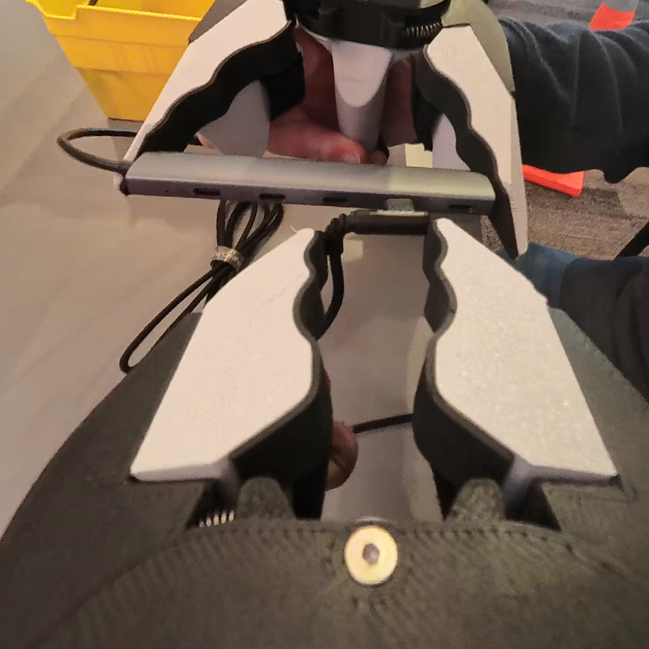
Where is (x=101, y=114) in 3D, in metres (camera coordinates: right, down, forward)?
(-0.202, -0.200, 0.392)

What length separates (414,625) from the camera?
48mm

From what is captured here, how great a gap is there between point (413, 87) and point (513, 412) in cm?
16.4

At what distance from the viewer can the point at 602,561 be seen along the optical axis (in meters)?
0.050

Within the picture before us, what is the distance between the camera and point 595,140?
0.911ft

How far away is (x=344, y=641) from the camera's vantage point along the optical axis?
0.048 m

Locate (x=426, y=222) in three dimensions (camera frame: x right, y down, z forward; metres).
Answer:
(0.033, -0.033, 0.126)

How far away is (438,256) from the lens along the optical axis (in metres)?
0.109

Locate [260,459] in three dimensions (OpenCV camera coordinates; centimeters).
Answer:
(-0.9, 2.0, 7.1)

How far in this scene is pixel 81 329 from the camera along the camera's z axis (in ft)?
0.933

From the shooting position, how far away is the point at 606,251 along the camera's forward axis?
1204 millimetres

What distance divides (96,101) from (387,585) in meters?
0.444

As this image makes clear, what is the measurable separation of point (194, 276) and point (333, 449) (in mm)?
194

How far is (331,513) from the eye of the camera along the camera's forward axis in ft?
0.759

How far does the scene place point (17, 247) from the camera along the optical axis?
0.316 m
